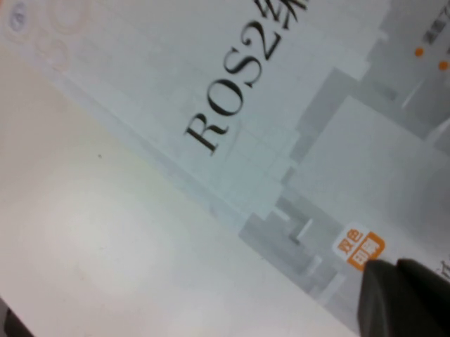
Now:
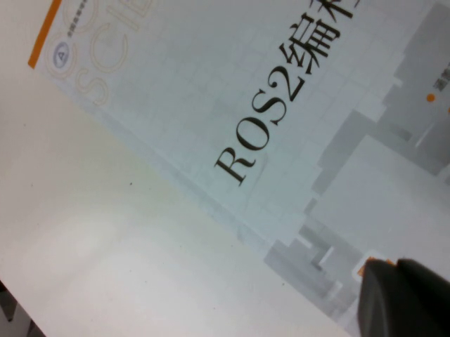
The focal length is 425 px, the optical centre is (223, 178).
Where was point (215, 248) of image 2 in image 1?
[189, 225]
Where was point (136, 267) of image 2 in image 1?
[105, 246]
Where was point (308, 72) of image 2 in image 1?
[285, 27]
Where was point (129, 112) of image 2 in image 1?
[92, 77]
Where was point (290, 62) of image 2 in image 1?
[265, 16]
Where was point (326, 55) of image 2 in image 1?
[304, 8]
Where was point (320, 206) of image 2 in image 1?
[298, 176]
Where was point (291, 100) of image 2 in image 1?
[266, 59]
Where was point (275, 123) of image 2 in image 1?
[250, 85]
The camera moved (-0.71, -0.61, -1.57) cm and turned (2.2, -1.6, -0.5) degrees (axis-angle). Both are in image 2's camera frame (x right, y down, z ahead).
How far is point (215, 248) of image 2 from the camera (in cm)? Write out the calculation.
Same point in image 1: (189, 225)
Lens distortion: small
Corrected for the turn = (189, 225) rotated by (-2.2, 1.6, 0.5) degrees = (200, 241)
Disparity in x = 200 − 215 = -15 px
Pixels from centre = 200 − 223 = -23 px
Depth = (focal length × move right − pixels from centre × move ahead) / disparity = (425 × (-0.71) − (-23) × (-1.57)) / (-15) = (-301.75 − 36.11) / (-15) = -337.86 / (-15) = 22.5 cm
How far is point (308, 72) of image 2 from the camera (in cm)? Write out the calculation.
Same point in image 1: (285, 27)
Lens distortion: small
Corrected for the turn = (285, 27) rotated by (-2.2, 1.6, 0.5) degrees = (298, 45)
Disparity in y = 45 − 72 = -27 px
Pixels from centre = 45 − 178 = -133 px
Depth = (focal length × move down − pixels from centre × move ahead) / disparity = (425 × (-0.61) − (-133) × (-1.57)) / (-27) = (-259.25 − 208.81) / (-27) = -468.06 / (-27) = 17.3 cm
